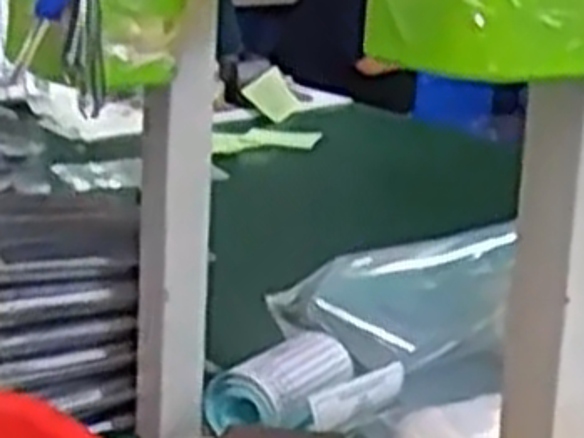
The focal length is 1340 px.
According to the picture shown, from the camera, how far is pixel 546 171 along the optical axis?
51.4cm

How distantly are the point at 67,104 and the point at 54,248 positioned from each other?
4.392ft

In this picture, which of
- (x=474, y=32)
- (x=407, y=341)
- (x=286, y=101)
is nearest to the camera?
(x=474, y=32)

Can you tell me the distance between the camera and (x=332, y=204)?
6.866 feet

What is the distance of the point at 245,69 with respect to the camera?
6.568ft

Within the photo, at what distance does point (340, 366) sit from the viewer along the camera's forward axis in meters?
0.863

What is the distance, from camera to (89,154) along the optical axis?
1.747 m

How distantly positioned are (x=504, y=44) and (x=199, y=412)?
1.455 feet

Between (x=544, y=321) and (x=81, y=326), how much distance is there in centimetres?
35.9

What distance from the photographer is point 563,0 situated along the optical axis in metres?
0.452

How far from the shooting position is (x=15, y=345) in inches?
30.70

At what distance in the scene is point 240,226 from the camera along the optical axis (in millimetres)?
2034

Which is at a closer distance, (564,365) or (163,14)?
(564,365)

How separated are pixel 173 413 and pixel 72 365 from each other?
70 millimetres

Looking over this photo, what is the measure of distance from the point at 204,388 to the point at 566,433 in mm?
330

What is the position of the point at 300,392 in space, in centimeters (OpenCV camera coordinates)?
(0.5, 10.7, 82.9)

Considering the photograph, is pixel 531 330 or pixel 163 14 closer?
pixel 531 330

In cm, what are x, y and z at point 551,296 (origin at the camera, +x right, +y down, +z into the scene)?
(9.9, 3.0, 52.3)

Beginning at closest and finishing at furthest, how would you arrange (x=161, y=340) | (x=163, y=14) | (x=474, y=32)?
(x=474, y=32)
(x=163, y=14)
(x=161, y=340)

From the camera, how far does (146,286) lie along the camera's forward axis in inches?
32.07

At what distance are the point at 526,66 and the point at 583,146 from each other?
2.50 inches

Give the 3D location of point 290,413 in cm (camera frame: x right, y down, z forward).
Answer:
(-0.1, 12.1, 83.5)
